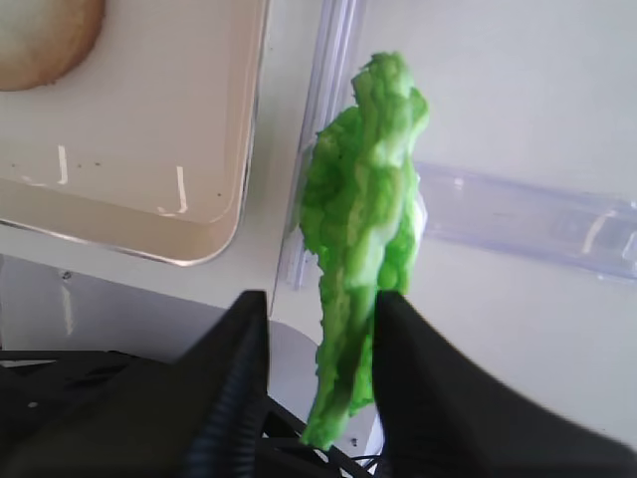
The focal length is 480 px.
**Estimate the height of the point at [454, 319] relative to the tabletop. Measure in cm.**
It's 0.0 cm up.

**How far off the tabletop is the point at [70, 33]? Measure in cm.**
Its height is 1.5 cm.

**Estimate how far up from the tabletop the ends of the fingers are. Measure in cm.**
I'd estimate 11.0 cm.

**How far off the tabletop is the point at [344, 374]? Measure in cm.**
It's 12.0 cm up.

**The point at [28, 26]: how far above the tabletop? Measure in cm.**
It's 1.6 cm up.

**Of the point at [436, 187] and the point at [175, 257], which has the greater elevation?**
It's the point at [175, 257].

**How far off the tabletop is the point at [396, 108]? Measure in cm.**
Its height is 9.8 cm.

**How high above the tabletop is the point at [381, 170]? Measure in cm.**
Its height is 11.0 cm.

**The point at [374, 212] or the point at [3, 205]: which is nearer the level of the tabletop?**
It's the point at [3, 205].

